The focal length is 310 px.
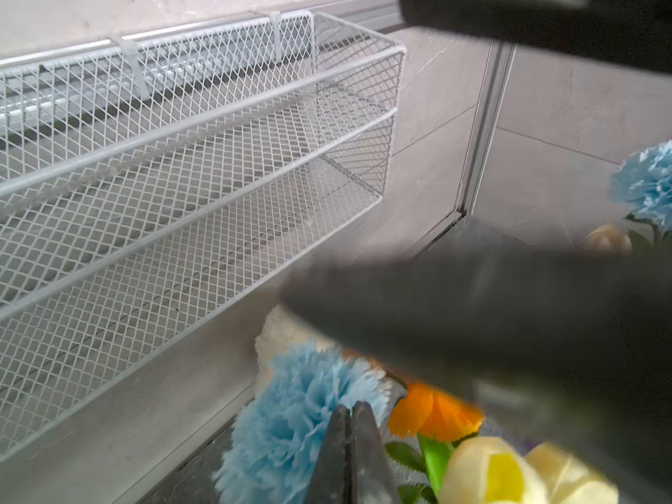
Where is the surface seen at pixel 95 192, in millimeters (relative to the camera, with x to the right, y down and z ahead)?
(-185, -44, 251)

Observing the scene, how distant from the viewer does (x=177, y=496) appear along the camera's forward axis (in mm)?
402

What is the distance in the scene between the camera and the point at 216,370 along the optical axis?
436 mm

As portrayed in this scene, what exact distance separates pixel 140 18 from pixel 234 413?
44.2 centimetres

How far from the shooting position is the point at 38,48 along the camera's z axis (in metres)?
0.203

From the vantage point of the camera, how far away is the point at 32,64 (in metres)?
0.192

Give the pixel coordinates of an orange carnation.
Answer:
(432,416)

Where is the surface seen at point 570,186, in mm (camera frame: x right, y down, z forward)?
(445, -115, 568)

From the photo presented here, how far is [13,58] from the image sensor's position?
0.196 meters

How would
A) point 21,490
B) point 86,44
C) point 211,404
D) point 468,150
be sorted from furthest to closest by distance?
point 468,150 > point 211,404 > point 21,490 > point 86,44

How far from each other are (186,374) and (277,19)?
381mm

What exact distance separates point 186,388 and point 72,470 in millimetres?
124

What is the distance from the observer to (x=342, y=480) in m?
0.066

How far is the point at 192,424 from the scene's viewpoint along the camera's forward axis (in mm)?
449

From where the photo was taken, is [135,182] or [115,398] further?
[115,398]

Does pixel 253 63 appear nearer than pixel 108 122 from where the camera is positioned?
No

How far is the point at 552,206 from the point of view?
24.02 inches

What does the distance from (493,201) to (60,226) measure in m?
0.736

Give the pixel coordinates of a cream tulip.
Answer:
(501, 485)
